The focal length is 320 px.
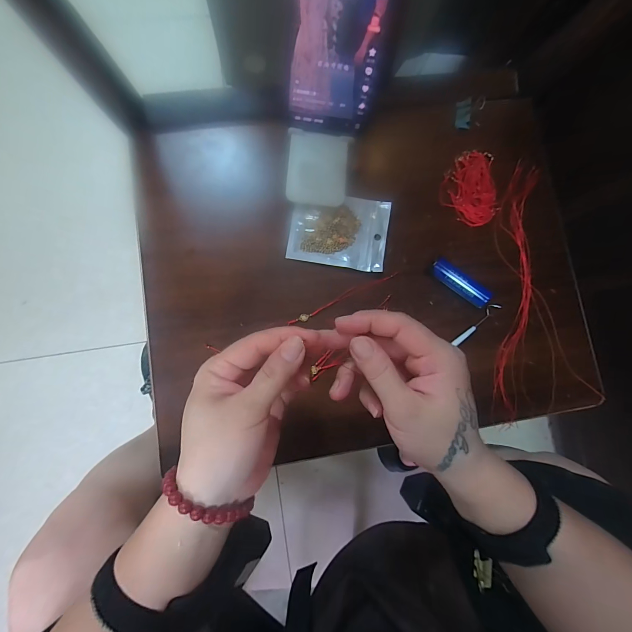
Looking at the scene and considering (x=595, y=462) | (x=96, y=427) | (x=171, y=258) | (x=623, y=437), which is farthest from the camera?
(x=96, y=427)

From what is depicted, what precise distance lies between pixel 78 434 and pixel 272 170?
70.1 centimetres

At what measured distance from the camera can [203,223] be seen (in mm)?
358

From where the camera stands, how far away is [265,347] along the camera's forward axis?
0.224 meters

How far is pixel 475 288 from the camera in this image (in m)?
0.355

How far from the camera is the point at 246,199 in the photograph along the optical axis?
365 millimetres

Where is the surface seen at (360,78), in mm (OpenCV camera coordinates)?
(39, -209, 285)

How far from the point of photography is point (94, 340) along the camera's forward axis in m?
0.785

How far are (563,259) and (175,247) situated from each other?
1.443 ft

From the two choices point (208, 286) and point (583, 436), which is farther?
point (583, 436)

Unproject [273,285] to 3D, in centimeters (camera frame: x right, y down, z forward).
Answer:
(-4.7, -3.3, 35.4)

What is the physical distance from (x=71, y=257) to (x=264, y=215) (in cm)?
64.3

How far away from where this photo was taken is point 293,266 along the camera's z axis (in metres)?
0.357

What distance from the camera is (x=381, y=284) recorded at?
1.187ft

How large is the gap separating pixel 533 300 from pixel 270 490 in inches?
25.08

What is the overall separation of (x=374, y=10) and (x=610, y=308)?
64.4 centimetres

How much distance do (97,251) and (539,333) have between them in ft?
2.915

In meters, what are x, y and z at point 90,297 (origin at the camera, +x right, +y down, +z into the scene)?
(-0.539, -0.045, 0.776)

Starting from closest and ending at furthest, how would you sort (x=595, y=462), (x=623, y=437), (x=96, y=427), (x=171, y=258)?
(x=171, y=258)
(x=623, y=437)
(x=595, y=462)
(x=96, y=427)

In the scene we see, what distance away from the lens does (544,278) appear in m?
0.374

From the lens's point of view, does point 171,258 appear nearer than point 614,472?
Yes

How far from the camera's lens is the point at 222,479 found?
0.201 metres

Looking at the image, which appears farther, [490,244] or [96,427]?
[96,427]
